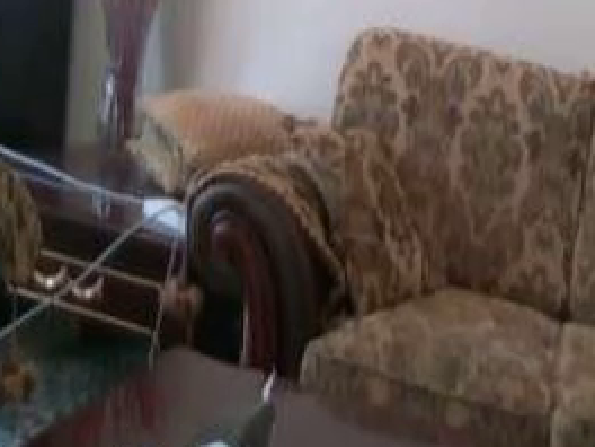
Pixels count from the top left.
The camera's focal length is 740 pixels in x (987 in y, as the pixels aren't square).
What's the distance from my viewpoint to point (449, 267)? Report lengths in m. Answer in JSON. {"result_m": 2.08}
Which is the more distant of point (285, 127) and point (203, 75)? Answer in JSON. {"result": "point (203, 75)"}
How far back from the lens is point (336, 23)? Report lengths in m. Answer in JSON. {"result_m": 2.53}
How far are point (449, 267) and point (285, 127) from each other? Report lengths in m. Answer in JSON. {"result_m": 0.61}
